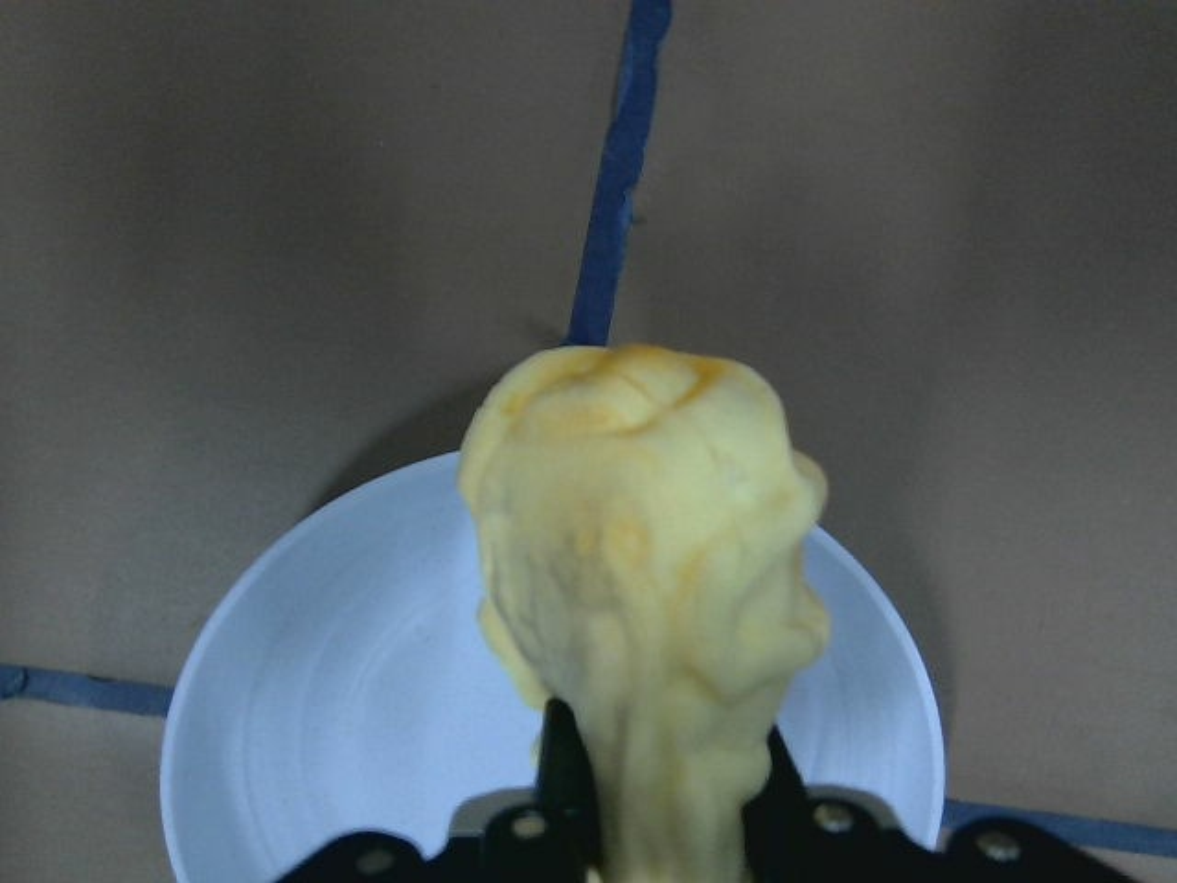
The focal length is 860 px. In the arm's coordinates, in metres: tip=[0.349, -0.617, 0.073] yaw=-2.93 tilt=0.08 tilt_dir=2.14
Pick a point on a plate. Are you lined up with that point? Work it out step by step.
Plate: at (344, 699)
Going straight down, the gripper lands at: (627, 600)
Offset right in the picture ≈ -0.078 m
Offset up in the picture ≈ -0.024 m
Picture right, in the arm's axes = (cos(yaw), sin(yaw)) = (cos(-2.93), sin(-2.93)) = (-0.978, -0.210)
Picture up, in the arm's axes = (-sin(yaw), cos(yaw)) = (0.210, -0.978)
Move = offset right × picture right + offset up × picture up = -0.078 × (-0.978, -0.210) + (-0.024) × (0.210, -0.978) = (0.071, 0.040) m
Target = tip + move = (0.349, -0.617) + (0.071, 0.040) = (0.420, -0.577) m
Distance to move = √(0.071² + 0.040²) = 0.081 m
Lined up (within 0.02 m)? 0.081 ≥ 0.02, so no
